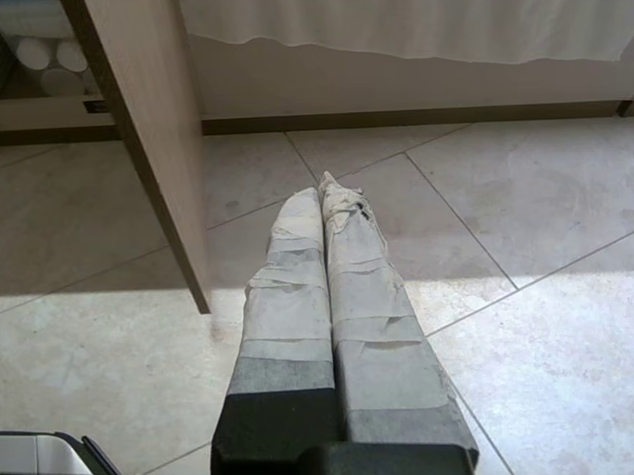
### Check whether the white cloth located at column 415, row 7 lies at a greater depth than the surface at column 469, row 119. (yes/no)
no

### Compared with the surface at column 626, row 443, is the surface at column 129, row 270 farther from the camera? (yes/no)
yes

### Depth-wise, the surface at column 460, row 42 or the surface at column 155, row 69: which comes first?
the surface at column 155, row 69

